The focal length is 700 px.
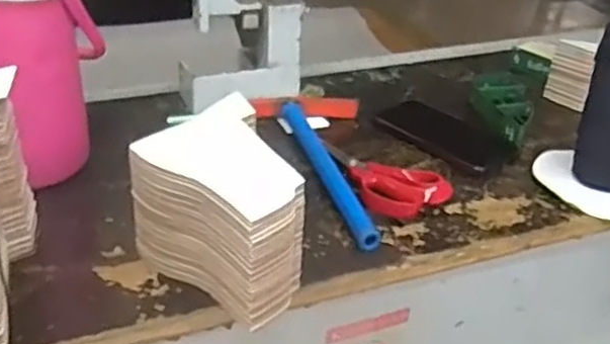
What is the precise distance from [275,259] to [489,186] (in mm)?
299

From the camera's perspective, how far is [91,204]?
2.182 ft

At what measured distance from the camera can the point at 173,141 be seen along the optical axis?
0.55 metres

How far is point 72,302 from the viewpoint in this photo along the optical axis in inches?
21.51

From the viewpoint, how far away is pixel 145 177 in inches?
21.27

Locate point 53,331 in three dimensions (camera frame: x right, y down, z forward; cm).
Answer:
(-18.3, 11.5, 52.1)

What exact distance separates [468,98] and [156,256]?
1.566ft

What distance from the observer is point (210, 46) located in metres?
1.95

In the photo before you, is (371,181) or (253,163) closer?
(253,163)

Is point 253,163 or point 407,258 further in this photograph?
point 407,258

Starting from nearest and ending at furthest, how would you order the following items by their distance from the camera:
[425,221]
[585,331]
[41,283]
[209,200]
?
[209,200]
[41,283]
[425,221]
[585,331]

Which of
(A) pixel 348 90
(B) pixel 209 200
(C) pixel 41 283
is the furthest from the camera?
(A) pixel 348 90

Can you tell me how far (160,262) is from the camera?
0.57 meters

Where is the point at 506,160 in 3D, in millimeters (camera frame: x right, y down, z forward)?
(220, -13, 757)

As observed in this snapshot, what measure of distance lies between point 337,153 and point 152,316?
28.0cm

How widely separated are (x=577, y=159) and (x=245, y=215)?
0.40 metres

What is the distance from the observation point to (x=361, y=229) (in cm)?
60.7

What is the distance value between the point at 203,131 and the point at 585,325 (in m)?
0.48

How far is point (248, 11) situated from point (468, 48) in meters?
0.43

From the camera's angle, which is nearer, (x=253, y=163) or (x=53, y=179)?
(x=253, y=163)

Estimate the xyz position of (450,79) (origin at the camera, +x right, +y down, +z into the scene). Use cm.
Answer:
(19.8, -12.6, 93.9)

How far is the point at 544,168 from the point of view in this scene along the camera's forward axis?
0.73m

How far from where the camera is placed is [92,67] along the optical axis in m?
1.96
